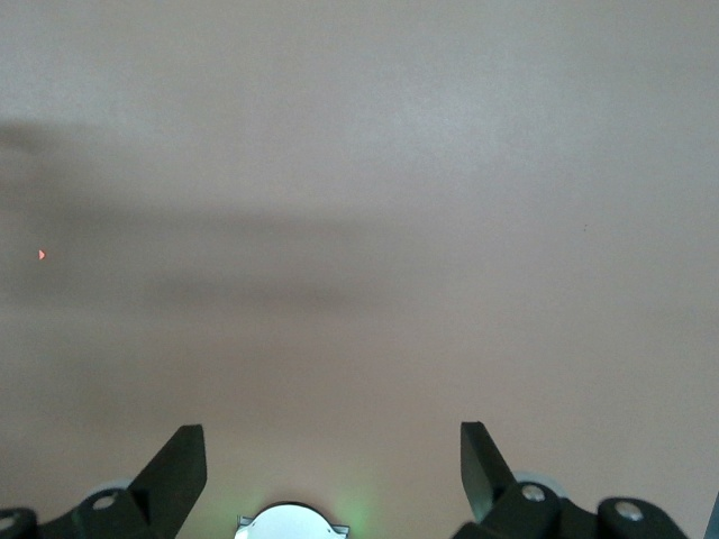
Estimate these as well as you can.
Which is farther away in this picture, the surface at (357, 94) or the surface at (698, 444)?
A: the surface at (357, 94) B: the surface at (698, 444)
B
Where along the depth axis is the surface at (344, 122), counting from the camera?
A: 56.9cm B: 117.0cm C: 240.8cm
A
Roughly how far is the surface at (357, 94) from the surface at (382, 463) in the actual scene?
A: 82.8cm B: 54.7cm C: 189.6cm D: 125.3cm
B
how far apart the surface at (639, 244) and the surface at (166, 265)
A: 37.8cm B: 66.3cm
B
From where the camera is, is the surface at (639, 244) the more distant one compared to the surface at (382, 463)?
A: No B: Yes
A
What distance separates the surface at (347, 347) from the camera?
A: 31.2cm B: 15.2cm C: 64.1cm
C
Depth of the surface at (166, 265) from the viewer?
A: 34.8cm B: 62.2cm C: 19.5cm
B
